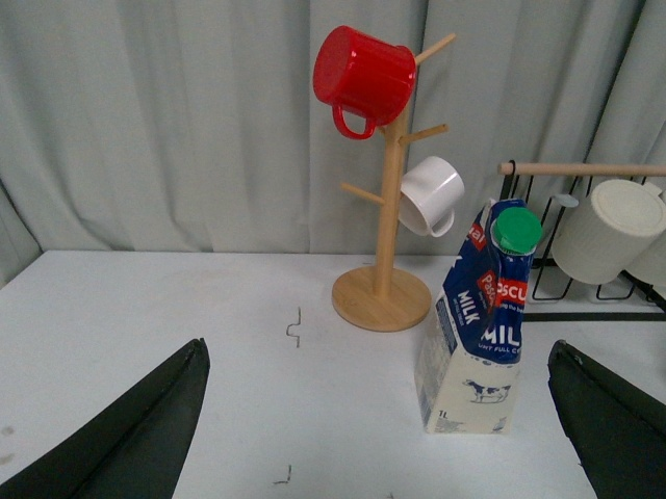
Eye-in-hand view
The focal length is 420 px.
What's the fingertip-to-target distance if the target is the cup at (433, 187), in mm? Distance is 382 millimeters.
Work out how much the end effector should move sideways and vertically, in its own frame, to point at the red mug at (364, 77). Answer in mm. In gripper coordinates, pointing the fingers straight at the red mug at (364, 77) calls for a shift of 18 millimeters right and 26 millimeters up.
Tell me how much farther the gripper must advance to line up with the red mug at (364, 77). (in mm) The red mug at (364, 77) is 293 millimeters ahead.
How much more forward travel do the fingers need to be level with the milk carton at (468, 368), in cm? Approx. 14.8 centimeters.
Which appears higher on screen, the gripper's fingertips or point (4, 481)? In the image, the gripper's fingertips appear higher than point (4, 481).
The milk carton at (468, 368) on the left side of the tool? No.
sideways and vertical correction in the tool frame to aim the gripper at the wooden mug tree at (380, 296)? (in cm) It's 5.1 centimeters right and 23.3 centimeters down in the gripper's frame.
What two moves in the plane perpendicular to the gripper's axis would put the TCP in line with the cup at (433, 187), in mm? Aligning the claw with the cup at (433, 187) in the gripper's frame takes 102 millimeters right and 94 millimeters down.
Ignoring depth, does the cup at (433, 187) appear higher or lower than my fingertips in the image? The cup at (433, 187) is higher in the image.
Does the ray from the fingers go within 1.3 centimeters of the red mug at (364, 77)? No.
